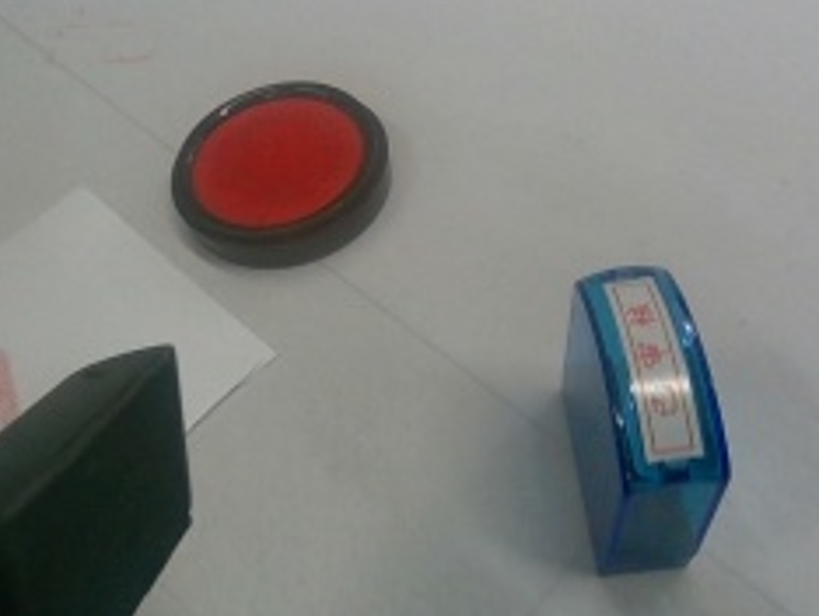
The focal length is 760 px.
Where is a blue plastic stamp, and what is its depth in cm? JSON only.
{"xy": [638, 383], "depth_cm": 13.9}
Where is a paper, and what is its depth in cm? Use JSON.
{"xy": [71, 295], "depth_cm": 23.4}
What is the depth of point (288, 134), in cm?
24.5
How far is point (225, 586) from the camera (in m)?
0.18
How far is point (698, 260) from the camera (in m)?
0.22
